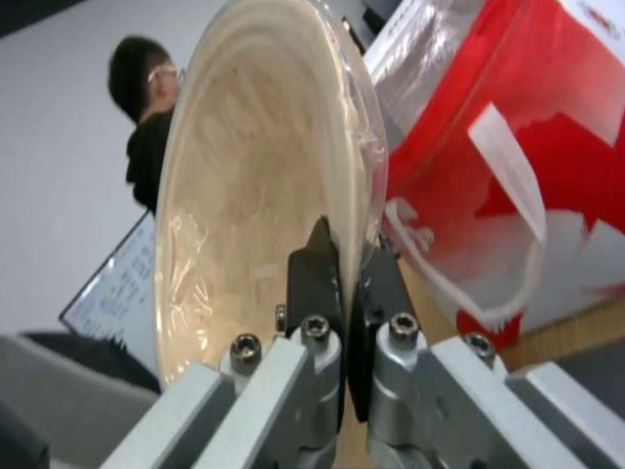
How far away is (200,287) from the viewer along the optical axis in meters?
0.198

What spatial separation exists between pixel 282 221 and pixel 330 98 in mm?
71

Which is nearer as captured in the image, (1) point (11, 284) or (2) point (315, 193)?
(2) point (315, 193)

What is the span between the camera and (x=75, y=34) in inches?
124.99

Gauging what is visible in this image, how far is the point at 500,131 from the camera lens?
0.929ft

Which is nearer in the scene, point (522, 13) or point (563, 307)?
point (522, 13)

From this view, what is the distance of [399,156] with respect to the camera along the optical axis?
12.89 inches

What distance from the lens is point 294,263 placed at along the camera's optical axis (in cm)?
11.7

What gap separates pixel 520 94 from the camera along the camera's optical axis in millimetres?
279

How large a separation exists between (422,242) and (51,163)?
10.369ft

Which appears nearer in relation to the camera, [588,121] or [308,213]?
[308,213]

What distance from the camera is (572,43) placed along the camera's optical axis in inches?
10.74

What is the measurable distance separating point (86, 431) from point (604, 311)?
5.765 ft

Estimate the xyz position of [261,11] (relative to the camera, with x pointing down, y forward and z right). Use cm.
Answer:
(-6.7, 13.9, -2.0)

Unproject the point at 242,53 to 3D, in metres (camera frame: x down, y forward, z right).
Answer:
(-0.060, 0.154, -0.031)

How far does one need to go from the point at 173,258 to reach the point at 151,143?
937mm

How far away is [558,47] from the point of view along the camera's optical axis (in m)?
0.272

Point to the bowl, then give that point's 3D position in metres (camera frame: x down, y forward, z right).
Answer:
[262,172], at (-0.024, 0.180, -0.026)
